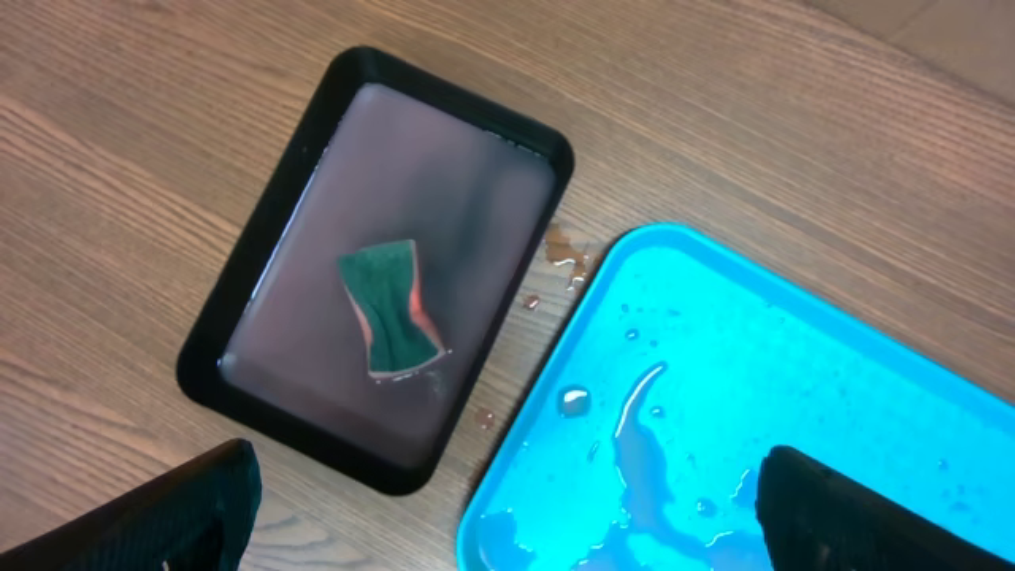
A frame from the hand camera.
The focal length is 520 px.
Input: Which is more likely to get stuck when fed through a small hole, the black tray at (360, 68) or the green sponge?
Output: The black tray.
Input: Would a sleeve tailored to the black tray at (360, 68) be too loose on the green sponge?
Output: Yes.
